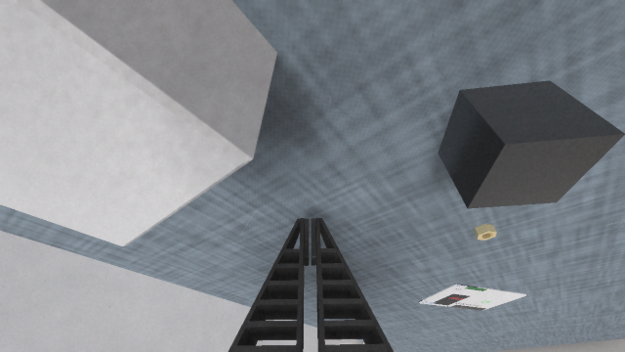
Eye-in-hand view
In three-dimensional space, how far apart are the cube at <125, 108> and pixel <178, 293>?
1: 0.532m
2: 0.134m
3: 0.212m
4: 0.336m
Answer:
1
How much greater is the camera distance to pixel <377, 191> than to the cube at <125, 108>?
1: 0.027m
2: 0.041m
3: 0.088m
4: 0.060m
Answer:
3
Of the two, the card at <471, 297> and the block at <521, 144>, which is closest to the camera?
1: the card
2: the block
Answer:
2
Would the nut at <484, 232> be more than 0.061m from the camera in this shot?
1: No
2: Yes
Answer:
2
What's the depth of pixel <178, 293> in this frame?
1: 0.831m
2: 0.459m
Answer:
2
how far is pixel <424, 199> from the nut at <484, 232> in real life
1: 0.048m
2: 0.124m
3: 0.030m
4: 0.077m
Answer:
1
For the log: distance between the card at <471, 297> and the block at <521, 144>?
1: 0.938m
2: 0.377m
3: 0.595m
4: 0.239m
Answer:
4
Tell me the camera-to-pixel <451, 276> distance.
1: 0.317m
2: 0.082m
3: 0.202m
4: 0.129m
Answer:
3
